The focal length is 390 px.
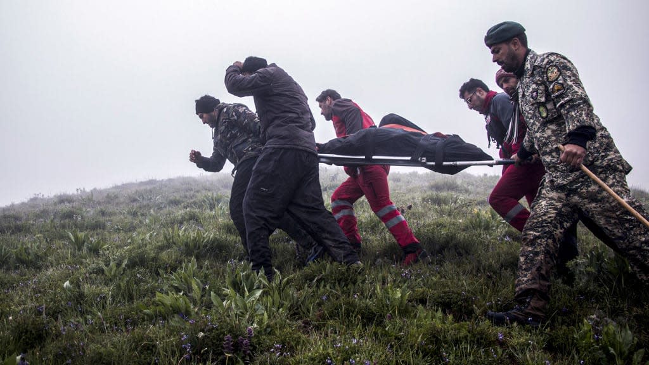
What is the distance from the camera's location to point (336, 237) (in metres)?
4.57

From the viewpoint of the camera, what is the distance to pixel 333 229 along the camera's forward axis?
4629 millimetres

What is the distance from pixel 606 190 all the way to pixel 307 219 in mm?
2951

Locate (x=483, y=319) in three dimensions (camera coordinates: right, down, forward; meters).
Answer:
(1.34, 1.16, 3.29)

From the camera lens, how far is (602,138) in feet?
10.8

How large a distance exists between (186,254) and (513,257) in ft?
14.0

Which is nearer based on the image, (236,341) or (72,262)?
(236,341)

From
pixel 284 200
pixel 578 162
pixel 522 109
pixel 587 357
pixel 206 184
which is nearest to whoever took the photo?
pixel 587 357

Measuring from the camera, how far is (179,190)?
1555 cm

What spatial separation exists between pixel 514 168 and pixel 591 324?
2.39 metres

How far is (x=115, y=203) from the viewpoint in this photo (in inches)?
498

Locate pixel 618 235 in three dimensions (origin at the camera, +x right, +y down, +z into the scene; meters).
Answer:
(2.33, 0.42, 3.08)

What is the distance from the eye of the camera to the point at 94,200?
13070 millimetres

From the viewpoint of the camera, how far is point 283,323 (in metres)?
3.13

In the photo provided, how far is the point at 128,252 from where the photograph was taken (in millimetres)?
5363

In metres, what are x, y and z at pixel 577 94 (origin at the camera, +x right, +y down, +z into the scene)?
(2.07, -0.72, 3.20)

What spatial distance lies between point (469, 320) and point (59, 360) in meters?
3.23

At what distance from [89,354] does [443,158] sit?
403 centimetres

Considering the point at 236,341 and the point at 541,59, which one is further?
the point at 541,59

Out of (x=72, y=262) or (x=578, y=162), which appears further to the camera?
(x=72, y=262)

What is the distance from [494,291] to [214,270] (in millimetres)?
3148

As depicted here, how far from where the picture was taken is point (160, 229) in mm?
7723

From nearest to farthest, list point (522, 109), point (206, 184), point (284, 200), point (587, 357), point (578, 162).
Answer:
point (587, 357) → point (578, 162) → point (522, 109) → point (284, 200) → point (206, 184)
